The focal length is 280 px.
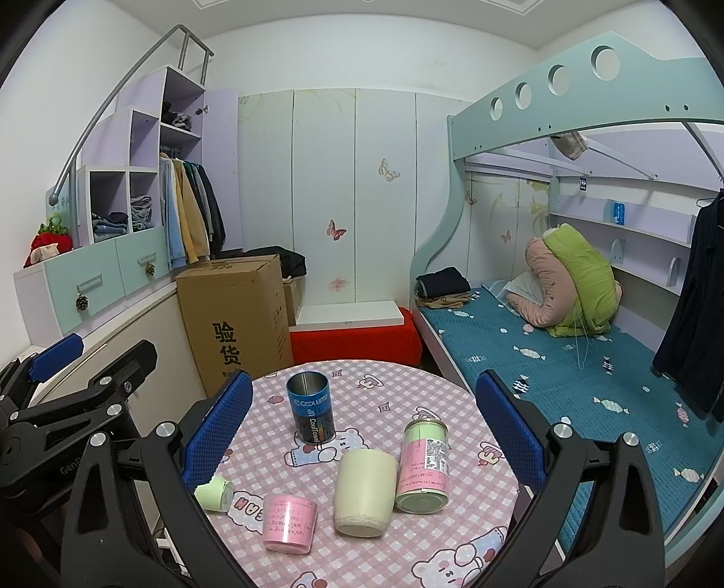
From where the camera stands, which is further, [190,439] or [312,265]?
[312,265]

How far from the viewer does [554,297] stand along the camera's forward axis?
122.3 cm

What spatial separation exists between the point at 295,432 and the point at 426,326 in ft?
4.045

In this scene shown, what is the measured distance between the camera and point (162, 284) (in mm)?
1109

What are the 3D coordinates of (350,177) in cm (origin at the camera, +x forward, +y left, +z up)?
(165.5, 7.3, 73.6)

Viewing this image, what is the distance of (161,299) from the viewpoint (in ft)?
3.183

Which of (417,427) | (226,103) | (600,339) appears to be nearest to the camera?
(417,427)

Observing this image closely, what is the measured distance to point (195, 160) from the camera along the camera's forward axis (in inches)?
55.83

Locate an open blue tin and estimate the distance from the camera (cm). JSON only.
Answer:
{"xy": [311, 407], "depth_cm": 38.7}

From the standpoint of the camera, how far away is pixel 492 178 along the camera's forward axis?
169.5cm

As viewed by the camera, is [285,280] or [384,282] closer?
[285,280]

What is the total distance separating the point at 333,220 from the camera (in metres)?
1.736

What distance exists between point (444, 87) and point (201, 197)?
5.657 ft

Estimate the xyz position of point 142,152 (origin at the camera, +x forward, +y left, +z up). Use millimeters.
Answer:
(942, 1101, 713)

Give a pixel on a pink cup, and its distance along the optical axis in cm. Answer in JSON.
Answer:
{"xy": [288, 523], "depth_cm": 22.8}

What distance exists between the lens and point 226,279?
105.7 centimetres

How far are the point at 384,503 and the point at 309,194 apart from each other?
66.74 inches

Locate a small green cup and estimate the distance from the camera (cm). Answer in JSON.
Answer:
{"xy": [214, 493], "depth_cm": 25.7}

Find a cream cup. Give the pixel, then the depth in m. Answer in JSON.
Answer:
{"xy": [364, 493], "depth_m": 0.265}

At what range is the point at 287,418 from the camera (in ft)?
1.570

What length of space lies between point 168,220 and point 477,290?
1.997 m

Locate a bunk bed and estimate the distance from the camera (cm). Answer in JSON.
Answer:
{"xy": [566, 344], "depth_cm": 113.8}

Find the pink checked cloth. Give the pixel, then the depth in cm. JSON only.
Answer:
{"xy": [385, 407], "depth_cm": 50.3}
